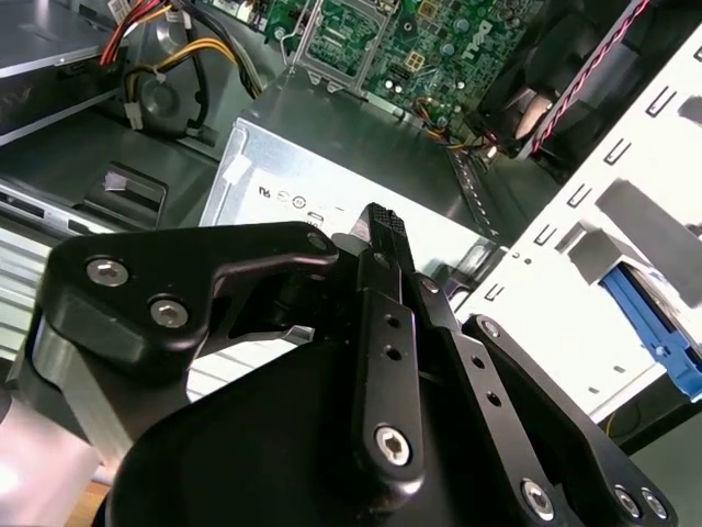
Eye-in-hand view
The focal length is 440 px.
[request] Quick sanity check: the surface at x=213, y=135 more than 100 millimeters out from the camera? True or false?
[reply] true
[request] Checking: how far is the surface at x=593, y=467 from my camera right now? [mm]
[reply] 82 millimeters
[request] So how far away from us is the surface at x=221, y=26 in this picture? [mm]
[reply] 290 millimeters
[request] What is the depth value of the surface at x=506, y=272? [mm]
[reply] 210 millimeters
